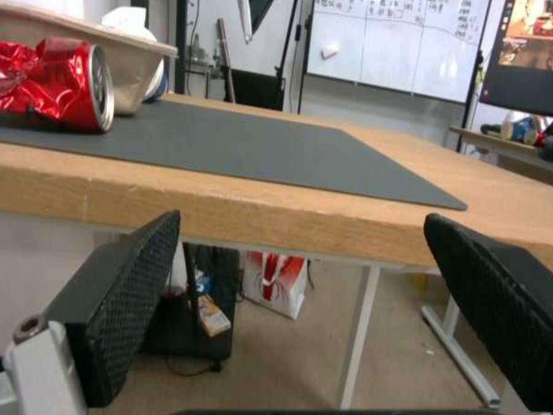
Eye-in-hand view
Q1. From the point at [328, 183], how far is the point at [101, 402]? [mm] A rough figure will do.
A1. 169

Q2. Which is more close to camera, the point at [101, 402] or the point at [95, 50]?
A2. point at [101, 402]

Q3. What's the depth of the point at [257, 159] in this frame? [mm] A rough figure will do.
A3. 242

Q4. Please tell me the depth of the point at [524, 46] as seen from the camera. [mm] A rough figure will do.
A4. 1097

